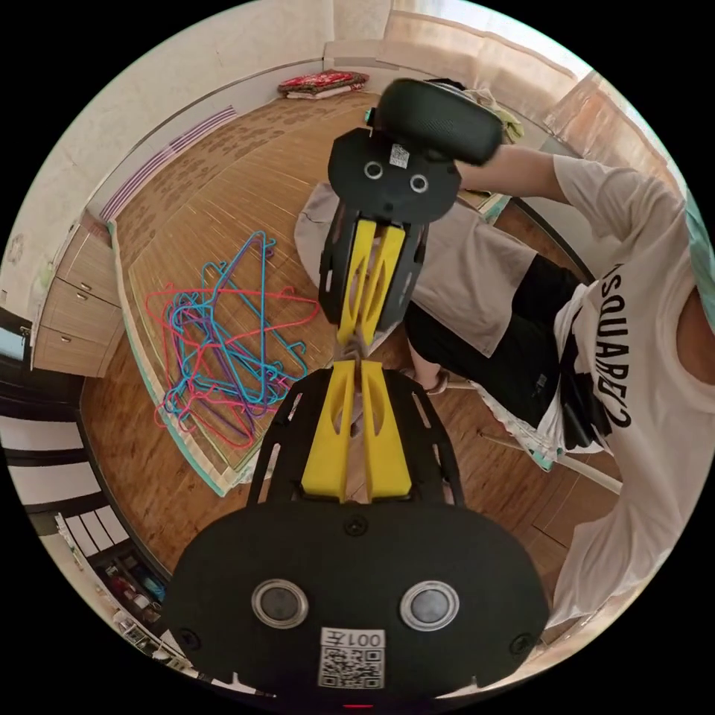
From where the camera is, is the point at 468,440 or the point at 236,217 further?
the point at 468,440

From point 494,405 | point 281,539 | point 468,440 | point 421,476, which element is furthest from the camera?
point 468,440

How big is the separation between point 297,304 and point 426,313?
0.305 metres

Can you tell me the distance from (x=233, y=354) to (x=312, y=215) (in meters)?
0.413

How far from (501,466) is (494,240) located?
1.154m

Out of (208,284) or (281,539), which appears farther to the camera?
(208,284)

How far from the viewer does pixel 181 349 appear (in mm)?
435

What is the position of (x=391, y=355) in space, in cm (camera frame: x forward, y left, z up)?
(98.1, -13.8, 2.7)

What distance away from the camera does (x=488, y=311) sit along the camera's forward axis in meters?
0.399

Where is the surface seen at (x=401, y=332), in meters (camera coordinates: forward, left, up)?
(0.996, -0.192, 0.139)

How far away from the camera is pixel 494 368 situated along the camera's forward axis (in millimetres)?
403

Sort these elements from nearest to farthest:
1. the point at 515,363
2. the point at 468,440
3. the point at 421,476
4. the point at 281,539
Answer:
1. the point at 281,539
2. the point at 421,476
3. the point at 515,363
4. the point at 468,440

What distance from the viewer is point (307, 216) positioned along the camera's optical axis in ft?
1.554

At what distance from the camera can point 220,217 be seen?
516 mm

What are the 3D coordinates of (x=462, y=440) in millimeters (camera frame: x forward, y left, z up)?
(976, -524, -414)

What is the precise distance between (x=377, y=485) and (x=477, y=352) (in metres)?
0.443

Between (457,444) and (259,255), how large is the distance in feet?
3.827

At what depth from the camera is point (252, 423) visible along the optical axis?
0.417 meters

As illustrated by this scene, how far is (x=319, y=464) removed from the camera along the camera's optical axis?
6.7cm

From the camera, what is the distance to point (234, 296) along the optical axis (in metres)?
0.468

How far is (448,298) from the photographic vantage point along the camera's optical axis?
427 mm

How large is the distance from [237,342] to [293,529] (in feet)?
1.586

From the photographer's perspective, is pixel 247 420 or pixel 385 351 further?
pixel 385 351
